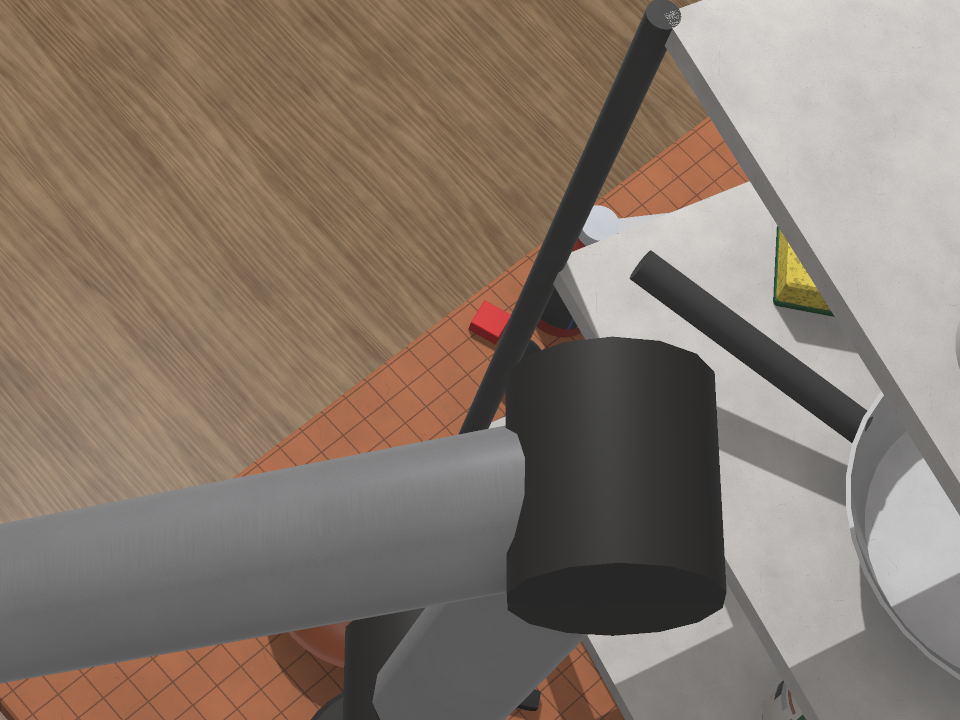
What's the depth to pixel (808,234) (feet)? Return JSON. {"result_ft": 3.4}
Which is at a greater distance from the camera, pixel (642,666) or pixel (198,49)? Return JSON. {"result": "pixel (198,49)"}
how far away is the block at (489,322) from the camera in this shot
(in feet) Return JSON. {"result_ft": 5.3}
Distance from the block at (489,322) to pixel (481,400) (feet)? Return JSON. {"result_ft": 0.4}
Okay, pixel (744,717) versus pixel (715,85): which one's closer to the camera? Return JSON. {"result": "pixel (715,85)"}
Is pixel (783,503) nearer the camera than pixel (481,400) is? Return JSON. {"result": true}
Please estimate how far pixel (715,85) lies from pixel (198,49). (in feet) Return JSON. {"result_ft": 5.6}
